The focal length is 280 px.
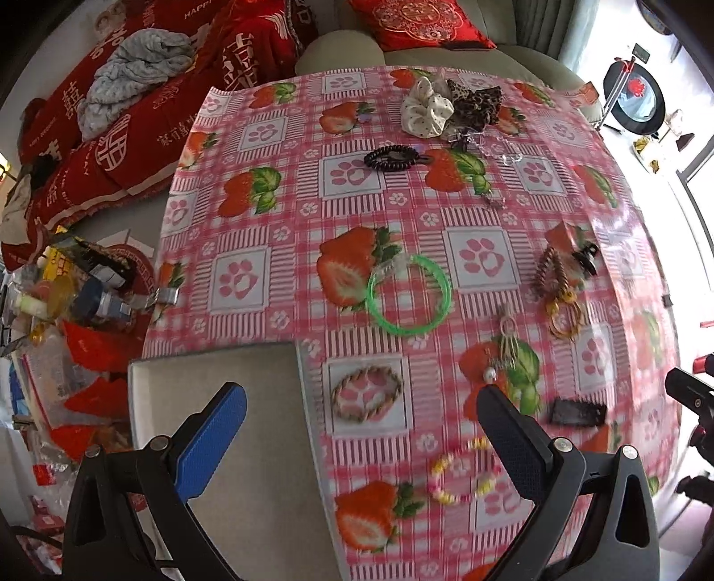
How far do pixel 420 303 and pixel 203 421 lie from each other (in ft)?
0.681

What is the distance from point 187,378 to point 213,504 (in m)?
0.138

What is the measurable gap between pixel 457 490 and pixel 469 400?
0.087 m

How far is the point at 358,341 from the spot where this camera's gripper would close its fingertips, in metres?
0.114

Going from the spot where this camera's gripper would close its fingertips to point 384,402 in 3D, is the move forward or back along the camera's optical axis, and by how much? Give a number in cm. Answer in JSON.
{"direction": "forward", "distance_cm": 9.5}

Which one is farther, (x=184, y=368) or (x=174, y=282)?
(x=174, y=282)

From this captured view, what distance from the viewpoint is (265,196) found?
0.298 m

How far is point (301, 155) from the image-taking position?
31.5 centimetres

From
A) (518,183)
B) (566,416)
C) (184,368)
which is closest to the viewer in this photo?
(566,416)

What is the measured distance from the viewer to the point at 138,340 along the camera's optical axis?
0.440 metres

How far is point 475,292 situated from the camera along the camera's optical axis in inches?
9.81

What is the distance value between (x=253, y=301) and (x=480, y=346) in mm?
223

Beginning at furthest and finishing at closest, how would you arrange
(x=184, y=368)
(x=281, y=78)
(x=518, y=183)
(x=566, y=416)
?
(x=281, y=78)
(x=518, y=183)
(x=184, y=368)
(x=566, y=416)

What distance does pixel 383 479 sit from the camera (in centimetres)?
20.9

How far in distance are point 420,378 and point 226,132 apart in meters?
0.460

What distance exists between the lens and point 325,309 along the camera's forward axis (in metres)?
0.255

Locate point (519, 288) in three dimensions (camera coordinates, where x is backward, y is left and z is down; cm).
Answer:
(-24.6, -16.1, -1.7)

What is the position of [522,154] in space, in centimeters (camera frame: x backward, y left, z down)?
(-29.6, -22.9, -21.3)

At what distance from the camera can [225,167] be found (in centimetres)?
32.4

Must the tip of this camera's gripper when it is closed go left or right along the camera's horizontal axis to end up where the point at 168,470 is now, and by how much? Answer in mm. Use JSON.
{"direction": "left", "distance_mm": 56}

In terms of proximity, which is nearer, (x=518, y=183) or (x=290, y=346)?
(x=290, y=346)

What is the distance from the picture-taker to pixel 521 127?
12.29 inches

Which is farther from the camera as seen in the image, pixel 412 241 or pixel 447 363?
pixel 412 241

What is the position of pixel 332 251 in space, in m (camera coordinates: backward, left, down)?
(-0.271, 0.027, -0.054)

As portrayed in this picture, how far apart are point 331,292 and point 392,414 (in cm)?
12.4

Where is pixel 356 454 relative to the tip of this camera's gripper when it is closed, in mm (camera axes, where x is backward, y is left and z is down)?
(-86, 3, 95)

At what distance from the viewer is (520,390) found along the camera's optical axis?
0.219 meters
